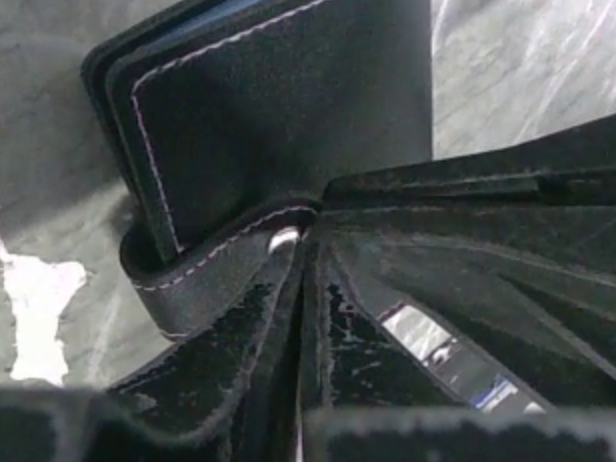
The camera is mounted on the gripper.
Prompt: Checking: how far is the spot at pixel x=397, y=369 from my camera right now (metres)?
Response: 0.086

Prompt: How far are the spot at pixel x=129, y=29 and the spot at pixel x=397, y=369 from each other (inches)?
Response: 3.2

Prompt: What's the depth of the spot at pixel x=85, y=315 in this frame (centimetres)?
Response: 16.7

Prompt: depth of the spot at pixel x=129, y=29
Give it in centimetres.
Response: 13.5

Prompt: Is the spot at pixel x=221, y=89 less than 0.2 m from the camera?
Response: yes

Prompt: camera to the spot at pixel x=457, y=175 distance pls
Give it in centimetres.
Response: 13.9

